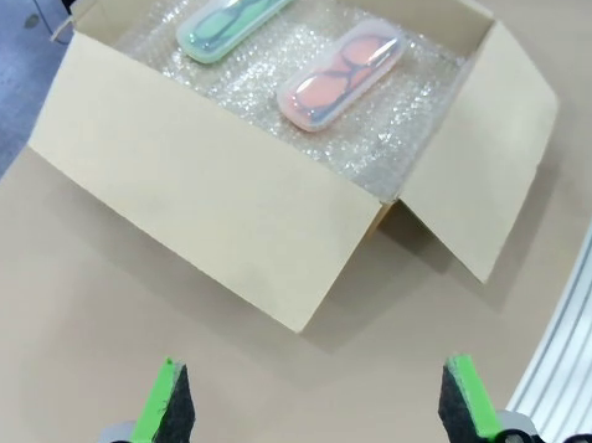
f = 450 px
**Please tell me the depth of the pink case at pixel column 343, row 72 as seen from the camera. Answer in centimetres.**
Estimated at 46.4 cm.

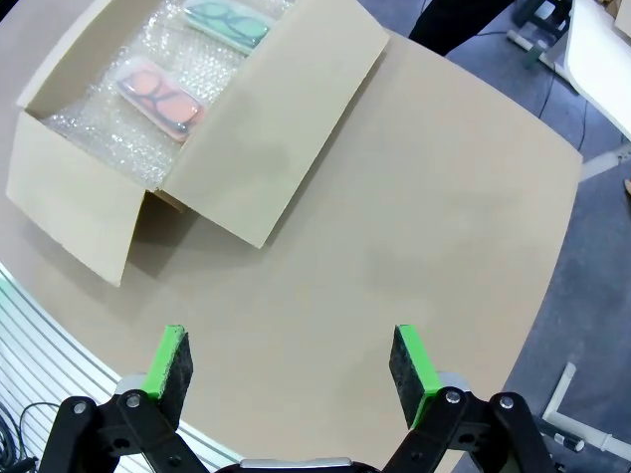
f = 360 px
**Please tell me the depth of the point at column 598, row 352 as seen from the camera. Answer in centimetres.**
Estimated at 118.1 cm.

